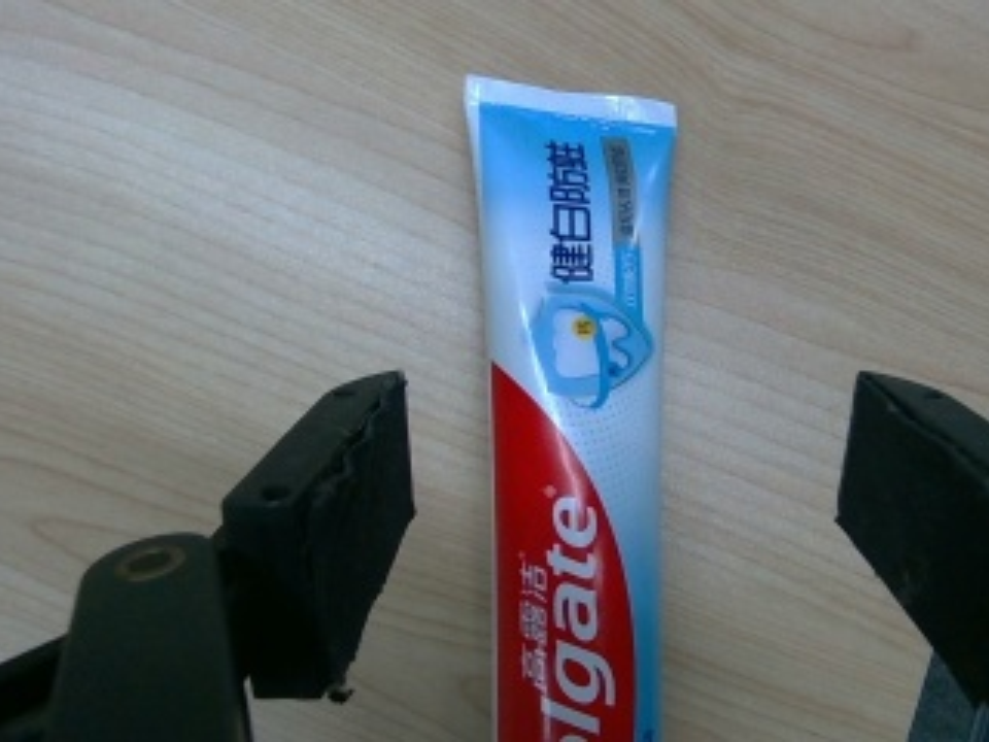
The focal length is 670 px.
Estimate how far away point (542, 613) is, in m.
0.15
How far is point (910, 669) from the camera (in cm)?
18.5
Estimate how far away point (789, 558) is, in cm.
18.3
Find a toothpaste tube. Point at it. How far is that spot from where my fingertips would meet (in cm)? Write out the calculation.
Where the fingertips would meet: at (623, 409), depth ~ 11.2 cm
Toothpaste tube: at (570, 146), depth ~ 17.4 cm
Forward = object depth - fingertip depth = 17.4 - 11.2 = 6.2 cm
Right of the fingertips ~ -0.9 cm
Down from the fingertips ~ -6.4 cm
Straight-line distance = sqrt(forward**2 + right**2 + down**2) = sqrt(6.2**2 + (-0.9)**2 + (-6.4)**2) = 9.0 cm
